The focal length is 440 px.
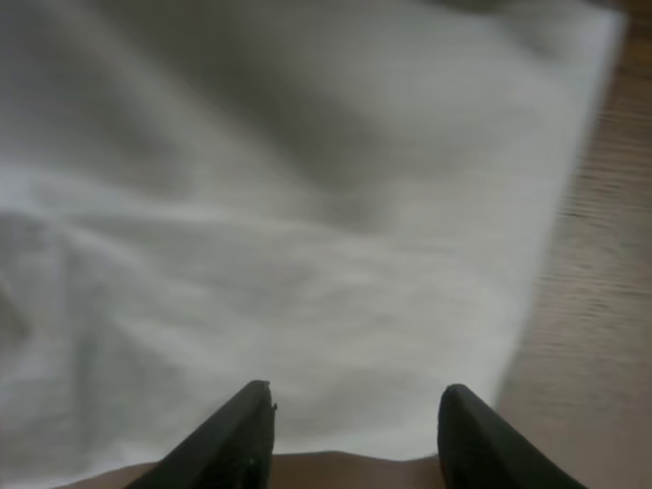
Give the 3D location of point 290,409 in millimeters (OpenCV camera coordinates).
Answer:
(-16, 73, 196)

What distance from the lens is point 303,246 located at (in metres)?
0.152

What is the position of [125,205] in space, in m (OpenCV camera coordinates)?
(-0.065, -0.013, 0.148)

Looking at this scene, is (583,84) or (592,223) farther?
(592,223)

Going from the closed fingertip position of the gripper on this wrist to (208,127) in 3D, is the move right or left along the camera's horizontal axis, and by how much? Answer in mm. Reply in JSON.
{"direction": "left", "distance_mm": 41}

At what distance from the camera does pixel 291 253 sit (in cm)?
15.4

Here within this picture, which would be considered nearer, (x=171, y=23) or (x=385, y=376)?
(x=171, y=23)

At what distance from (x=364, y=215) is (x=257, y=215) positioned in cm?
3.5

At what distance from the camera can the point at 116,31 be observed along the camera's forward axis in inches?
4.78

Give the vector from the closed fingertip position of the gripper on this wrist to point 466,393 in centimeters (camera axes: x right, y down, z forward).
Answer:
(2.2, -0.5, -1.0)

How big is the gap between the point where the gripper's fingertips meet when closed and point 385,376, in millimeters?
93

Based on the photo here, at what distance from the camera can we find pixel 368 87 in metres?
0.125

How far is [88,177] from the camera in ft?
0.470

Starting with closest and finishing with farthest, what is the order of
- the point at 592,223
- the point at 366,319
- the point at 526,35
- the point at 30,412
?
the point at 526,35
the point at 592,223
the point at 366,319
the point at 30,412

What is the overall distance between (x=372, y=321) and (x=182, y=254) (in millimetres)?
73

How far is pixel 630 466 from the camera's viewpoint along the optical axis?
0.212m

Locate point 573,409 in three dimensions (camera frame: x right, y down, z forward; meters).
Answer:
(0.112, 0.075, 0.191)

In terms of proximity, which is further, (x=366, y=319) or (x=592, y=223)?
(x=366, y=319)

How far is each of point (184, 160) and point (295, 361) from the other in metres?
0.090

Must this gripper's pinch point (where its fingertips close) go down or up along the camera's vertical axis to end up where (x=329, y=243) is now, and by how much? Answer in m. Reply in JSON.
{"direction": "up", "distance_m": 0.035}

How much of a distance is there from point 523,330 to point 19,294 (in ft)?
0.625

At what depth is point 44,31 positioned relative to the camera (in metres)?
0.122

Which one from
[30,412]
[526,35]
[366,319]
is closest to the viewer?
[526,35]

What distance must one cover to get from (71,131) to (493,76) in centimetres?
12.5

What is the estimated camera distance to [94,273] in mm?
162

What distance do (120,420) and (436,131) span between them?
0.603ft

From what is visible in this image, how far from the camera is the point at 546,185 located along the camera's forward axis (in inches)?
5.40
